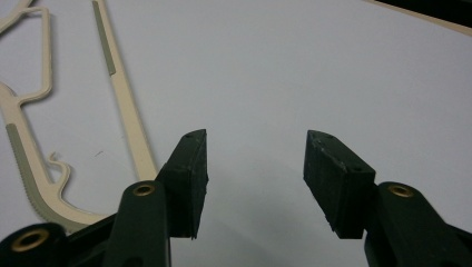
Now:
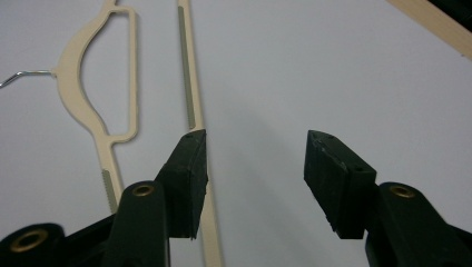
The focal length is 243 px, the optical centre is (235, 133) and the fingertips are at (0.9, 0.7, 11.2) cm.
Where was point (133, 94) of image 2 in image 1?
[46, 64]
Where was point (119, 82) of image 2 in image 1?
[31, 59]
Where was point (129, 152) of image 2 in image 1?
[42, 107]
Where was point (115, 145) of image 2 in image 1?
[25, 104]
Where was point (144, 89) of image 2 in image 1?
[59, 60]
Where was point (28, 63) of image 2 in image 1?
out of view
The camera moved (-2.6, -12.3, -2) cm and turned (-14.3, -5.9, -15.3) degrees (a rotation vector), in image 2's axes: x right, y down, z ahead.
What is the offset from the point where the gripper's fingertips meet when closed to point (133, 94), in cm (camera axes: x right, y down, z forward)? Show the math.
Same point in image 1: (46, 64)
Lens distortion: small
Corrected for the turn = (46, 64) rotated by (14.3, 5.9, 15.3) degrees = (95, -49)
Parallax in y = -49 - 94 = -143 px
Pixels from centre = -49 - 133 = -182 px
Depth = (focal length * move down - pixels from centre * move ahead) / parallax = (243 * (-12.3) - (-182) * (-2)) / (-143) = (-2988.9 - 364) / (-143) = -3352.9 / (-143) = 23.4 cm
Right of the camera = (x - centre x) * depth / focal length = (133 - 235) * 23.4 / 243 = -9.8 cm
Down from the camera = (y - centre y) * depth / focal length = (94 - 133) * 23.4 / 243 = -3.8 cm
Offset = (right, down, depth) - fingertips = (-9.8, -3.8, 23.4) - (0.9, 0.7, 11.2) = (-10.7, -4.5, 12.2) cm
Is that point where the fingertips would close? no
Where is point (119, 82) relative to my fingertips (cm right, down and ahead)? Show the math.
Same point in image 1: (31, 59)
Lens distortion: small
Corrected for the turn = (31, 59) rotated by (14.3, 5.9, 15.3) degrees = (81, -59)
Parallax in y = -59 - 82 = -141 px
Pixels from centre = -59 - 133 = -192 px
Depth = (focal length * move down - pixels from centre * move ahead) / parallax = (243 * (-12.3) - (-192) * (-2)) / (-141) = (-2988.9 - 384) / (-141) = -3372.9 / (-141) = 23.9 cm
Right of the camera = (x - centre x) * depth / focal length = (119 - 235) * 23.9 / 243 = -11.4 cm
Down from the camera = (y - centre y) * depth / focal length = (82 - 133) * 23.9 / 243 = -5.0 cm
Offset = (right, down, depth) - fingertips = (-11.4, -5.0, 23.9) - (0.9, 0.7, 11.2) = (-12.3, -5.7, 12.7) cm
Is that point where the fingertips would close? no
